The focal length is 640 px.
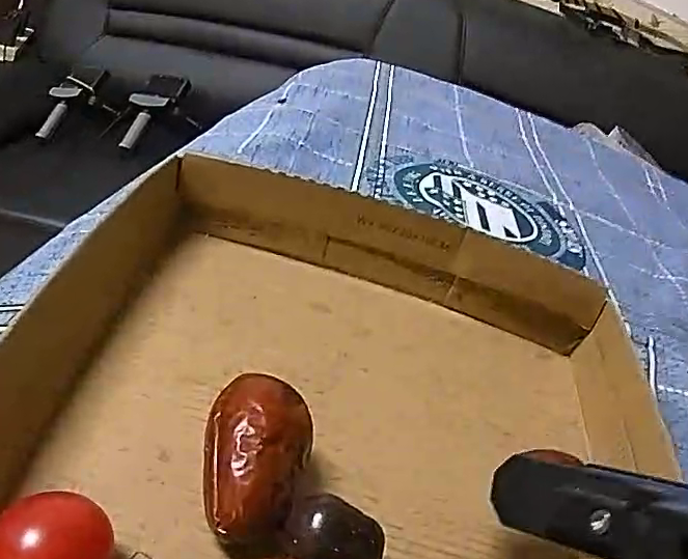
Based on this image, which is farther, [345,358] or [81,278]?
[345,358]

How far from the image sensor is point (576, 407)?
10.10 inches

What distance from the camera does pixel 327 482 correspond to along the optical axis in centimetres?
18.2

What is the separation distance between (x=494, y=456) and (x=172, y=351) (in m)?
0.118

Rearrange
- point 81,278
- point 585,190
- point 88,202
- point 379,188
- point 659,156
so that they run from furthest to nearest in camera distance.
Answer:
point 659,156 → point 88,202 → point 585,190 → point 379,188 → point 81,278

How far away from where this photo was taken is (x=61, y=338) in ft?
0.594

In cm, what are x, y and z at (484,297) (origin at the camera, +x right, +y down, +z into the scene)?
(6.2, 0.6, 28.2)

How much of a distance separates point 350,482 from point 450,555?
3.8 cm

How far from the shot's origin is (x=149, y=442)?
6.94 inches

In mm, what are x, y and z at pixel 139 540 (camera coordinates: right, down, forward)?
(-52, 66, 148)

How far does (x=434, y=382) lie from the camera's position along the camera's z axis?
0.238 meters

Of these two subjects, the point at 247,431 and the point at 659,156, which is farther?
the point at 659,156

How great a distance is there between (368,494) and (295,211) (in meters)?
0.133

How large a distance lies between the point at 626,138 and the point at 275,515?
3.735 ft

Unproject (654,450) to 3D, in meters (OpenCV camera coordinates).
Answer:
(0.111, 0.052, 0.201)

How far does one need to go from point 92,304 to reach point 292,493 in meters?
0.096

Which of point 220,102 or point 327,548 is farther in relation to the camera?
point 220,102

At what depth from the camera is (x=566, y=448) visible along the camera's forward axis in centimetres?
23.2

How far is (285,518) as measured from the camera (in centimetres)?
14.8

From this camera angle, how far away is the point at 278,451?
0.153 metres

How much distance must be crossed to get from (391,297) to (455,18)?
118.1 cm

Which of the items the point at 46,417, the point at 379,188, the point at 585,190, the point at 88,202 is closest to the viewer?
the point at 46,417

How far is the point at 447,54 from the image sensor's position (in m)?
1.288
